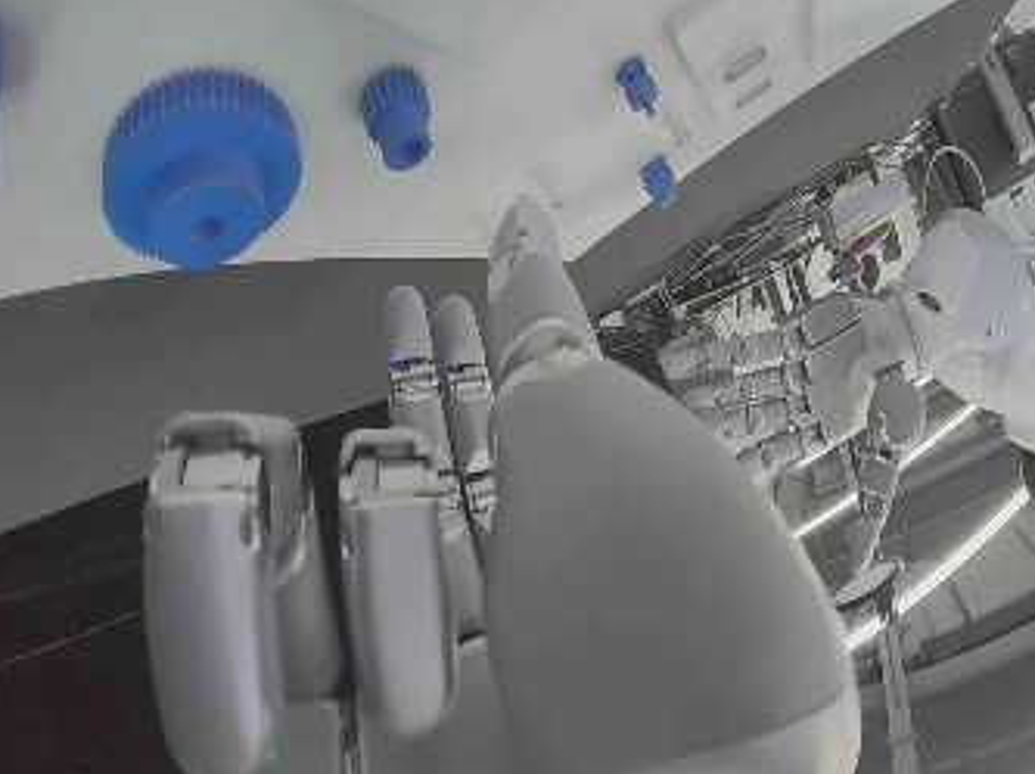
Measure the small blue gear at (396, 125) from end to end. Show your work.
Real size ≈ 2.7 cm
Endpoints: (396, 66), (396, 169)
Size in the image = 169 - 66 = 103 px
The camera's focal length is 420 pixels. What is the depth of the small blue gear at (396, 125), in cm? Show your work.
Distance from the camera = focal length × real size / size in the image = 420 × 2.7 / 103 = 11.0 cm
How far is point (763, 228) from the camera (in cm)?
62.5
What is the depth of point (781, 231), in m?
0.651
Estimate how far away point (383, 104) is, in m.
0.109
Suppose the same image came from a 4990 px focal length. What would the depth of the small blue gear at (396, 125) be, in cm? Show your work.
Distance from the camera = focal length × real size / size in the image = 4990 × 2.7 / 103 = 130.8 cm
